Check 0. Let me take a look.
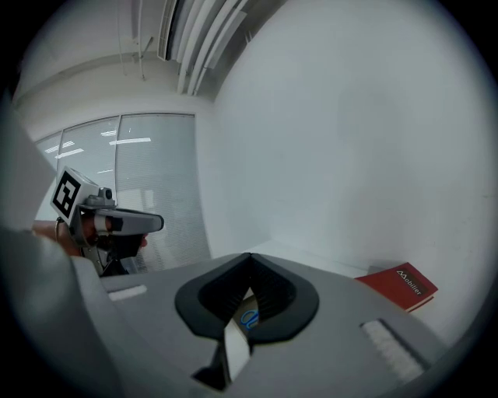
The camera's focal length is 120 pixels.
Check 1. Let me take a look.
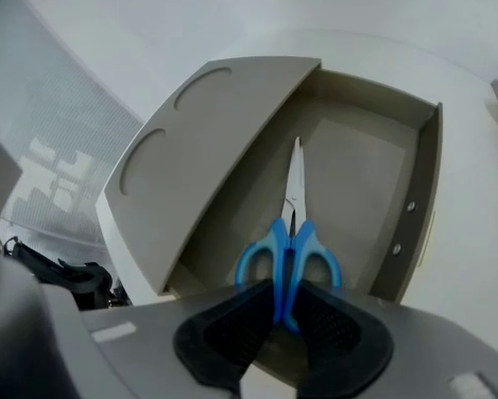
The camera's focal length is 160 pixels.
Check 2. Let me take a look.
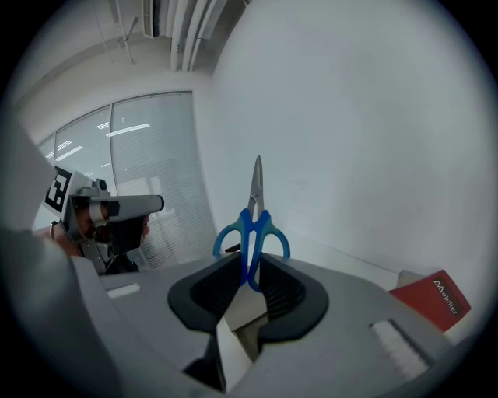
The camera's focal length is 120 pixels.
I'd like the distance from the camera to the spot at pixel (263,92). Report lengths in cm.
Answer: That's 54.4 cm.
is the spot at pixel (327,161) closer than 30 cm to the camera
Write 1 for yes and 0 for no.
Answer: 0
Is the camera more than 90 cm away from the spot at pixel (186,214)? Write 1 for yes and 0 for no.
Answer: 1
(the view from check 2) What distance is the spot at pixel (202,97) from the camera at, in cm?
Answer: About 115.1 cm.
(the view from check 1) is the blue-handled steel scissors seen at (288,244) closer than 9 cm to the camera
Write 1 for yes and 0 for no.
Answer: 0
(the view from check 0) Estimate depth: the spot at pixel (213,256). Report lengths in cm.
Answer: Maybe 154.7 cm.
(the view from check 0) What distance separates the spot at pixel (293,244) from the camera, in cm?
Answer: Approximately 65.6 cm.
